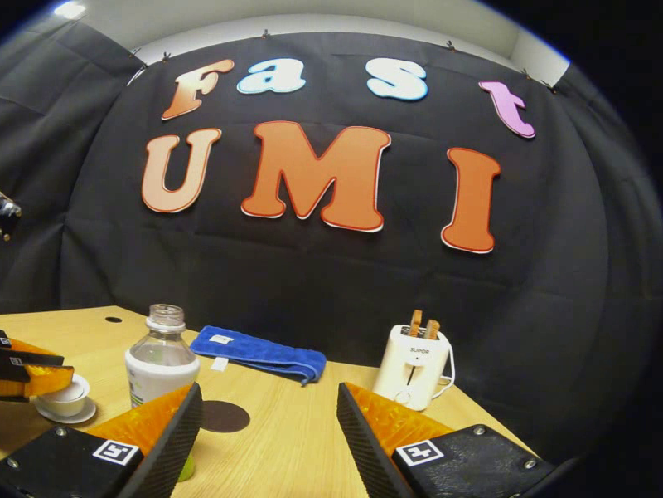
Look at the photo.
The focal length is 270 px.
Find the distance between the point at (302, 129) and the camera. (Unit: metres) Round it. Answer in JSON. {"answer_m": 0.62}
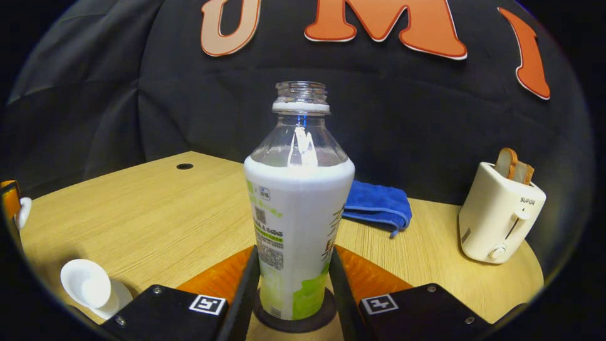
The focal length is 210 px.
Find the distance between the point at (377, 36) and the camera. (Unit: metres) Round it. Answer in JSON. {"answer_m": 0.28}
